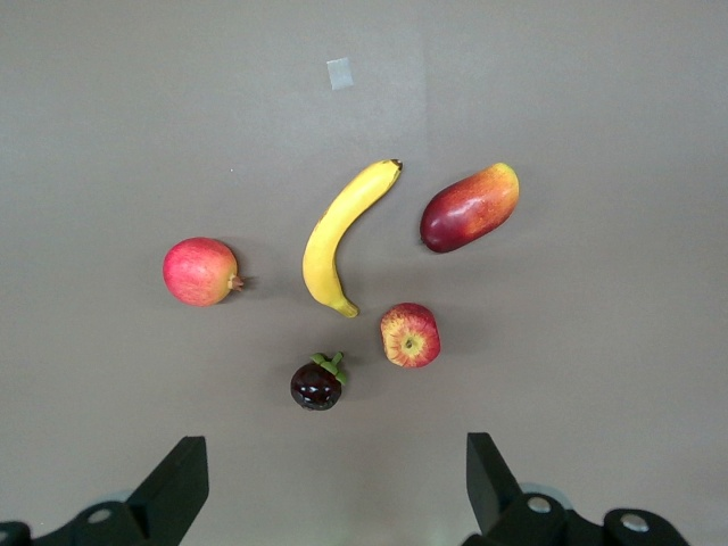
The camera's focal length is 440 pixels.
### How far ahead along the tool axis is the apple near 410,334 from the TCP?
317 millimetres.

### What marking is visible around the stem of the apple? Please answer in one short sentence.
Pale yellowish streaks radiate outward from the stem of the apple.

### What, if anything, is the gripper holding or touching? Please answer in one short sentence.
The gripper is not holding or touching any object.

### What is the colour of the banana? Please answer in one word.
Yellow

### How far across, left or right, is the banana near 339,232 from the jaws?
21 millimetres to the left.

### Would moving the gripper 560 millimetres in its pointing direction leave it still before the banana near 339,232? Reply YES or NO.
NO.

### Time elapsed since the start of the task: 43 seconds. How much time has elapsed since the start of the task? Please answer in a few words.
43 seconds

